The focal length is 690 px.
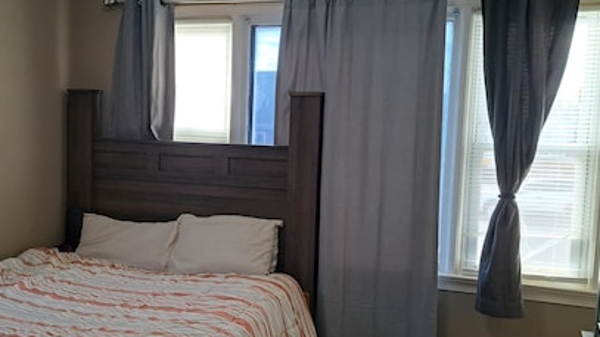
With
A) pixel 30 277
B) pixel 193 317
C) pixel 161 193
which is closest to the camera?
pixel 193 317

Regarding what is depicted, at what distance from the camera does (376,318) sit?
359cm

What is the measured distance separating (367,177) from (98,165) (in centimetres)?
163

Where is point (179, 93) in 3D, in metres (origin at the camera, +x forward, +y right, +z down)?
(4.01, -0.71, -0.44)

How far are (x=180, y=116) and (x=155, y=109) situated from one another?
0.17m

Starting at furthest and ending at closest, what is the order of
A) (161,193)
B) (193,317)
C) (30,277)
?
(161,193) → (30,277) → (193,317)

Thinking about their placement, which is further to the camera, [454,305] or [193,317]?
[454,305]

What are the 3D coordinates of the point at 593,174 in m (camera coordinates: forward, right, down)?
(3.37, 1.38, 0.03)

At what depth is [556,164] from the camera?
341 cm

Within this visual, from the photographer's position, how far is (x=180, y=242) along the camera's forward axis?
3.71 metres

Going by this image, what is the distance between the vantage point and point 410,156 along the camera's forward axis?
352cm

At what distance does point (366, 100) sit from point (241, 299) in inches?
48.5

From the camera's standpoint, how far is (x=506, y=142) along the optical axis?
3.32 meters

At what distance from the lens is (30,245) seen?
3.84m

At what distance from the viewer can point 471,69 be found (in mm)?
3503

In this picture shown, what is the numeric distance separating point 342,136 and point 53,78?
1.77 meters

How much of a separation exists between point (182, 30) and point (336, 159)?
3.99 ft

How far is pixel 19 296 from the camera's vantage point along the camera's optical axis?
2.99 meters

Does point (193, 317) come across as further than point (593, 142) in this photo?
No

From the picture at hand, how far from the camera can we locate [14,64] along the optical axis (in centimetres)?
367

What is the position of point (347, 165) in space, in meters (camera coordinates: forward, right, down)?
(3.61, 0.24, -0.01)

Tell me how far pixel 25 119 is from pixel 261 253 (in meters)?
1.54

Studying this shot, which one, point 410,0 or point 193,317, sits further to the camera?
point 410,0
